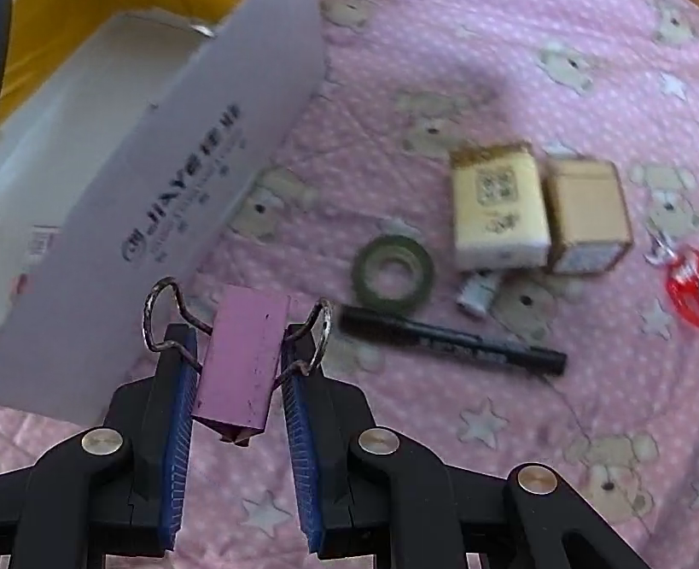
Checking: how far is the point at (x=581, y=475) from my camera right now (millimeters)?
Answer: Approx. 266 mm.
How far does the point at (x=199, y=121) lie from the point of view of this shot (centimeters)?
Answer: Approx. 25.4 cm.
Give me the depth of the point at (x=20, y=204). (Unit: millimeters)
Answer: Approx. 351 mm.
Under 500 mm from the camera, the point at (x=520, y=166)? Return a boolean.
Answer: True
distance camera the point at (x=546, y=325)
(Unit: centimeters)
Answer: Approx. 29.8 cm.
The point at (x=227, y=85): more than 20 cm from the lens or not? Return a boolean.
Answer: True
